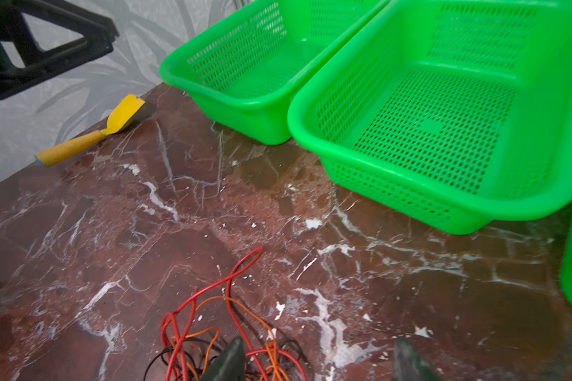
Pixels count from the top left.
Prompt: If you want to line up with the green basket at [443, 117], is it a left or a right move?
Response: Right.

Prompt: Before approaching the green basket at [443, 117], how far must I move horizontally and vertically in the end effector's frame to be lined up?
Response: It's 195 mm right and 46 mm up in the gripper's frame.

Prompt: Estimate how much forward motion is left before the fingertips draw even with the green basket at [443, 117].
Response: Something like 315 mm.

